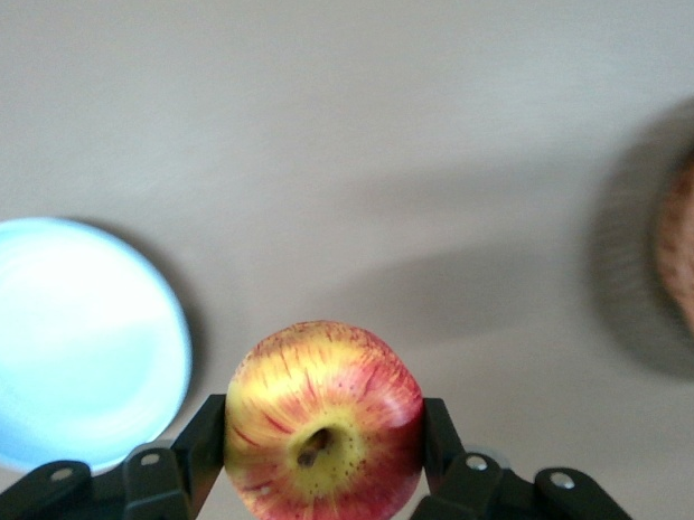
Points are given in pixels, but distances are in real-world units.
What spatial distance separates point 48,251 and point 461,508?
0.348 meters

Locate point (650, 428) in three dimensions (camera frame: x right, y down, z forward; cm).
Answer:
(28.2, 15.7, 39.2)

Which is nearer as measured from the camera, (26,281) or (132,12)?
(132,12)

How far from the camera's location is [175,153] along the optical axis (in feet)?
1.068

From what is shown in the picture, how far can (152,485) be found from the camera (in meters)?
0.097

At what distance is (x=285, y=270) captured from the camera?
1.136 ft

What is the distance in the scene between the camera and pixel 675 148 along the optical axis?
0.345m

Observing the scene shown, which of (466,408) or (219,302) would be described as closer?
(219,302)

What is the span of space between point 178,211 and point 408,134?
0.607ft

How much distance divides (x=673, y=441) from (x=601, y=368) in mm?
109

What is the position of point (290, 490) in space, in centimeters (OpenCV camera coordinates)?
(-1.8, 7.2, 13.4)

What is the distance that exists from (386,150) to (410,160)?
2.0 cm

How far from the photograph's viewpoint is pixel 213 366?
1.172 feet

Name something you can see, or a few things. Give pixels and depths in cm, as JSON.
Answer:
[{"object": "blue plate", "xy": [69, 340], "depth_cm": 34.1}, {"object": "apple", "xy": [316, 385], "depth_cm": 13.6}]

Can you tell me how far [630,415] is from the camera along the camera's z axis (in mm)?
388

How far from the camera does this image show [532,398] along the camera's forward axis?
38.0cm

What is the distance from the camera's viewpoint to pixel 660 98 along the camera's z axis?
0.337m
